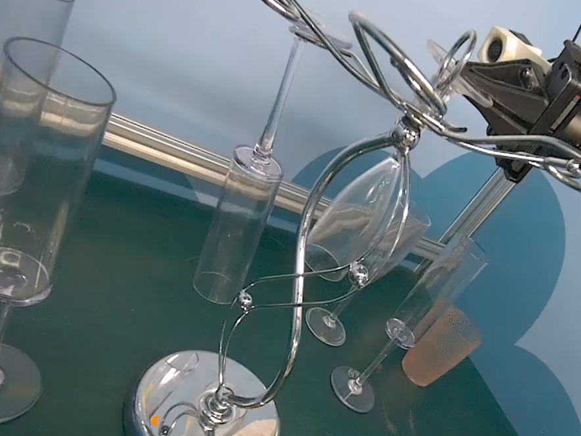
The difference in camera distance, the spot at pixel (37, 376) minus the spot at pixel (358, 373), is -207 mm.
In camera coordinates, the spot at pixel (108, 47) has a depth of 584 mm.
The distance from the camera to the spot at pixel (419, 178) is 866 mm.
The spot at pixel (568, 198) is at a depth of 793 mm.
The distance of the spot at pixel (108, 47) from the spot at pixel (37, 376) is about 354 mm.
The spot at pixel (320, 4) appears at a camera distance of 623 mm.
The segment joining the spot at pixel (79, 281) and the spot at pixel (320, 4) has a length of 419 mm.
